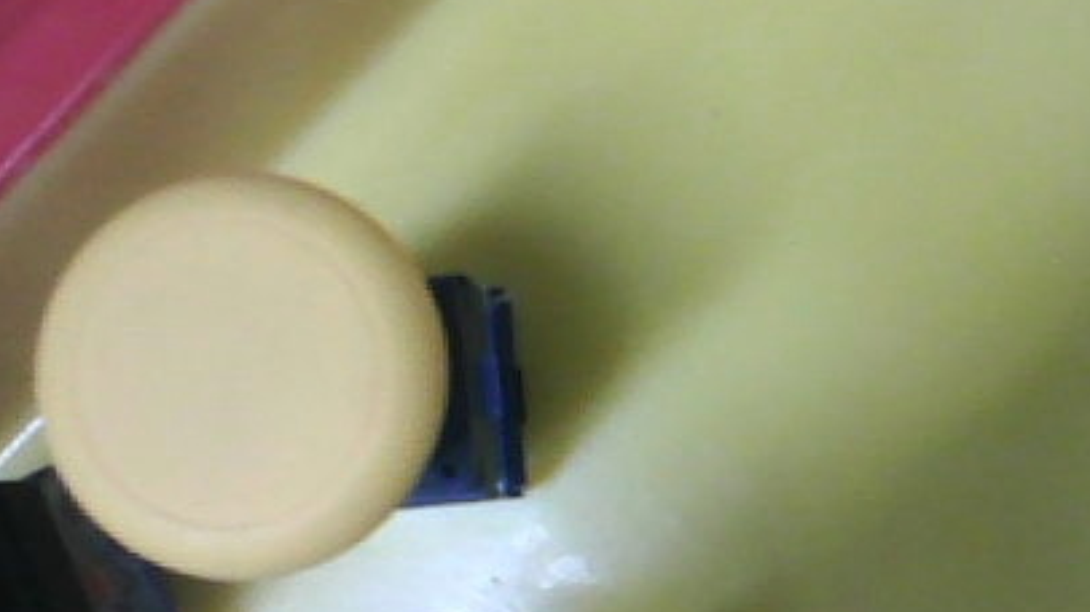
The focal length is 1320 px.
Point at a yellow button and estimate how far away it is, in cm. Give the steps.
Location: (242, 358)
Edges: (48, 424), (438, 326)
Span in pixels = sqrt((438 - 48)^2 + (424 - 326)^2) = 402 px
Real span ≈ 3.8 cm
Distance from the camera = focal length * real span / span in pixels = 1320 * 3.8 / 402 = 12.5 cm
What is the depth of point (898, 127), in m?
0.195
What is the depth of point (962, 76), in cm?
19.5
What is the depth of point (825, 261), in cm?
19.6
